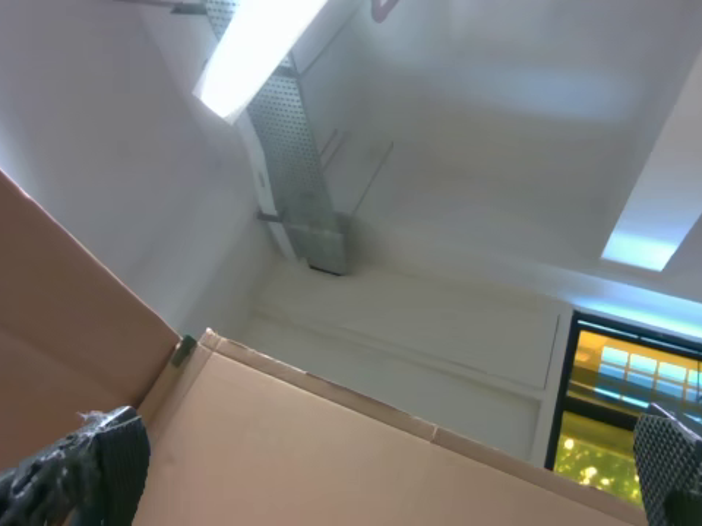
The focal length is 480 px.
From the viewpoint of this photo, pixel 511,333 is 2786 mm away.
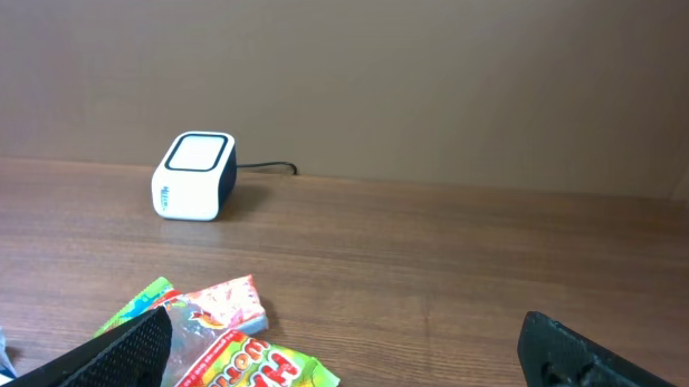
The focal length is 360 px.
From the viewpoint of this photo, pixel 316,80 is 566 mm away.
